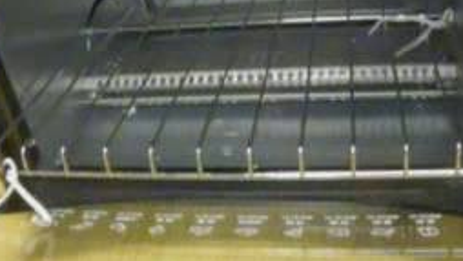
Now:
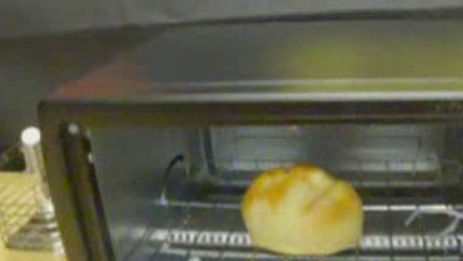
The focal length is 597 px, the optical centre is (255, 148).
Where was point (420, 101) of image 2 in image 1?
out of view
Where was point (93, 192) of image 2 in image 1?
out of view
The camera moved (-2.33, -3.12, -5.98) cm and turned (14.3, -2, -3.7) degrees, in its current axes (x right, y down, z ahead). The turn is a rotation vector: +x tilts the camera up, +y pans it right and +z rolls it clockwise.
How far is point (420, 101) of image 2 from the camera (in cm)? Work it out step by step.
Match in image 1: out of view, so can't triangulate
Estimated depth ≈ 26.8 cm
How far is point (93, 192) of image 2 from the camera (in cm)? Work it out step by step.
Match in image 1: out of view, so can't triangulate
Estimated depth ≈ 32.4 cm
